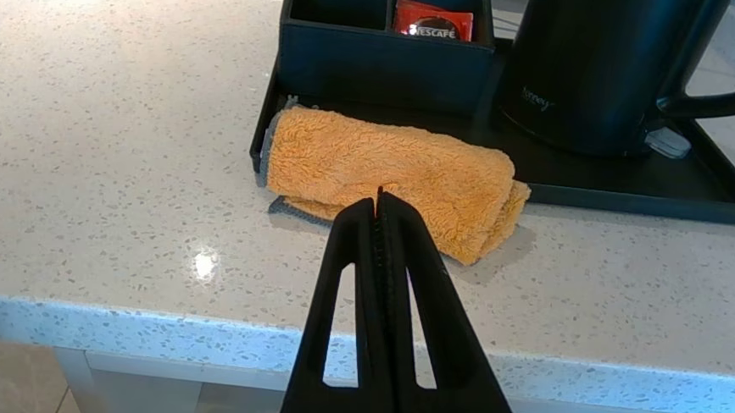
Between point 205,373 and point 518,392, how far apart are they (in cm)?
17.3

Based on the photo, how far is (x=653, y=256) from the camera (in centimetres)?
36.3

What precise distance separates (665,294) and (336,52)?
27.6 centimetres

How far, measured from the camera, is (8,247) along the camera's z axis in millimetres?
287

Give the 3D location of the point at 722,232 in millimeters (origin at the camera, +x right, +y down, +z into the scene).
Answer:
(243, 18, 393)

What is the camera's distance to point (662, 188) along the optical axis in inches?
16.16

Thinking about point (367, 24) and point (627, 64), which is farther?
point (367, 24)

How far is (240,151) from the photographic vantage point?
0.377 meters

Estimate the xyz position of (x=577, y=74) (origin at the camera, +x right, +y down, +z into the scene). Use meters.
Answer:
(0.146, -0.092, 0.401)

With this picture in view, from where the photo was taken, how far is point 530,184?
0.375 m

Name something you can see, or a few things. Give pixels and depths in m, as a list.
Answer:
- kettle (601,30): 0.382 m

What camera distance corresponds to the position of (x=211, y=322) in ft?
0.887

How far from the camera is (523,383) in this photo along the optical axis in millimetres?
298

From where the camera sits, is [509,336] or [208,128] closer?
[509,336]

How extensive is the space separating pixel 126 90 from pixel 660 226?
40.0 cm

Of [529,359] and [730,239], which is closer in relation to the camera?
[529,359]

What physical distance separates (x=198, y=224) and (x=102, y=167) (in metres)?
0.085

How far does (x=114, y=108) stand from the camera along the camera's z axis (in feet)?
1.298
